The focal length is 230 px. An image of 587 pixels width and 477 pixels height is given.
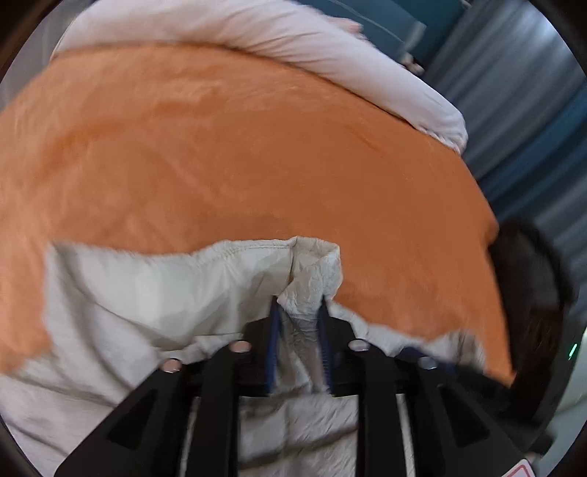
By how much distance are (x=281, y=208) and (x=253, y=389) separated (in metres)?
0.175

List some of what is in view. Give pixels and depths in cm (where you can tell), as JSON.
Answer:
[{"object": "orange blanket", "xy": [220, 147], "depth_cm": 22.0}, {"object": "large off-white garment", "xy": [128, 294], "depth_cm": 10.0}, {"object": "white duvet", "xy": [293, 40]}]

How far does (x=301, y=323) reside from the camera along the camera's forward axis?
4.44 inches

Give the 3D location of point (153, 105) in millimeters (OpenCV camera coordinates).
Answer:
(-186, -185, 210)

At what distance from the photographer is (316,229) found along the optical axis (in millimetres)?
222

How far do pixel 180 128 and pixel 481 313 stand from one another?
0.574 metres

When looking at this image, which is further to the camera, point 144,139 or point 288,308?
point 144,139

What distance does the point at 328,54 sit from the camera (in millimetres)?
412

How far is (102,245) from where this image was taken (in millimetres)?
128

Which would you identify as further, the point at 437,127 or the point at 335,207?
the point at 437,127

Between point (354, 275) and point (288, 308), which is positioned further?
point (354, 275)

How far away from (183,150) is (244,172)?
7.1cm

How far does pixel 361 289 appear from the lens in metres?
0.211

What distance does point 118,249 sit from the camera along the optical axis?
0.133m

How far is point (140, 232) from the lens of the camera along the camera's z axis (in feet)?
0.481

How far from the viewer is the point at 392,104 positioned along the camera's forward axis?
1.815 feet

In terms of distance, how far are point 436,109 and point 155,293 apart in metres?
0.961

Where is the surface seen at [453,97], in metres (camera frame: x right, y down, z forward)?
(1.144, -1.078, 1.053)
